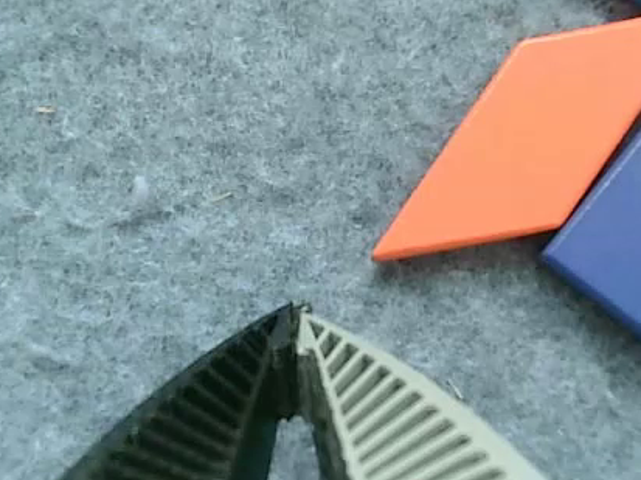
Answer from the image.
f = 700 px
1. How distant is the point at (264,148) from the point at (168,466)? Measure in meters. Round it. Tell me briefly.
0.07 m or so.
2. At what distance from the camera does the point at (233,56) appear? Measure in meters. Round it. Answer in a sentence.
That's 0.14 m.
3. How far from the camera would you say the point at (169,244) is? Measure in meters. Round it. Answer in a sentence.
I'd estimate 0.14 m.
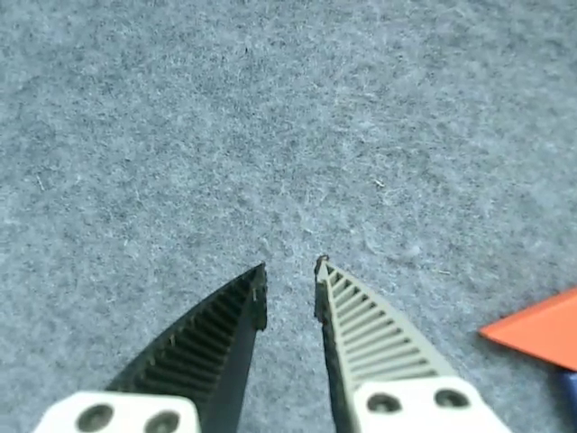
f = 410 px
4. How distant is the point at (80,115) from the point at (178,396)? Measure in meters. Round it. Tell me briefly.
0.14 m or so.
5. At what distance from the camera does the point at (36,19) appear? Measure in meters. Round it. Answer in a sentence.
That's 0.18 m.
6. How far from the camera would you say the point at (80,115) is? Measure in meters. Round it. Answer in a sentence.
I'd estimate 0.17 m.
